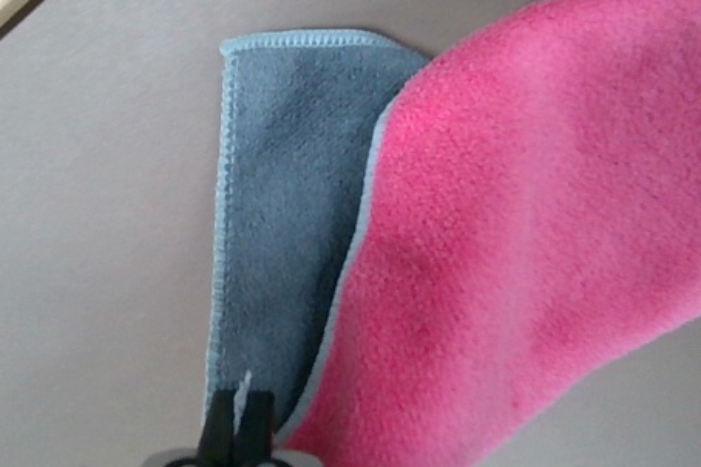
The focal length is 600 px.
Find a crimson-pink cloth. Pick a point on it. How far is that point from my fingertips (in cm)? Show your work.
Where the fingertips would meet: pixel (245, 427), depth ≈ 16.4 cm
Crimson-pink cloth: pixel (570, 177), depth ≈ 17.2 cm
Forward = object depth − fingertip depth = 17.2 − 16.4 = 0.8 cm
Right of the fingertips ≈ 9.3 cm
Down from the fingertips ≈ -6.9 cm
Distance = √(forward² + right² + down²) = √(0.8² + 9.3² + (-6.9)²) = 11.6 cm
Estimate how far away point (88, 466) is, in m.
0.291
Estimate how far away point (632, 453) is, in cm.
24.6
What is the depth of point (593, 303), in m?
0.179
